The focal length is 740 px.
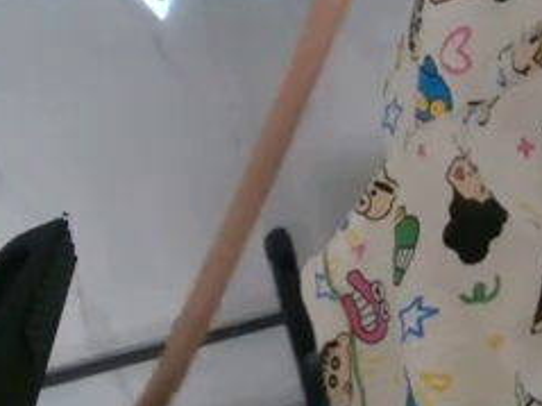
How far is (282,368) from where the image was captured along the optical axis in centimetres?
104.9

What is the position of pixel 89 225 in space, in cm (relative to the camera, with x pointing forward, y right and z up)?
(107.5, -26.6, -3.3)

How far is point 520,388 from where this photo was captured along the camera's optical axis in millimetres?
274

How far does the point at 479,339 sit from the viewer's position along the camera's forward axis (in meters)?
0.309

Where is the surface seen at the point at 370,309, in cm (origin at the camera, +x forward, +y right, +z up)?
(45.7, 6.2, -6.7)

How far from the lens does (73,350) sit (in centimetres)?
102.1

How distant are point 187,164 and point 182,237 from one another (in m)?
0.114

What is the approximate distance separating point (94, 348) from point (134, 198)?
227 mm

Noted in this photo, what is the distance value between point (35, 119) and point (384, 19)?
1.927ft

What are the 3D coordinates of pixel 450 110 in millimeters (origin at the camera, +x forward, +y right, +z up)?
(339, 82, 43)

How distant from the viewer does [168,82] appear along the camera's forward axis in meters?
1.156

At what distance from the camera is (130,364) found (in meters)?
1.022

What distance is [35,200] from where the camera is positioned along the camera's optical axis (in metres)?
1.074

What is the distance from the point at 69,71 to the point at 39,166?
157 millimetres

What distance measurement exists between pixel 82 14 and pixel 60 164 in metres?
0.245

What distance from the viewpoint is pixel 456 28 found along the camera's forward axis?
1.045 ft

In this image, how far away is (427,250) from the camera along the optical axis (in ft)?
1.197
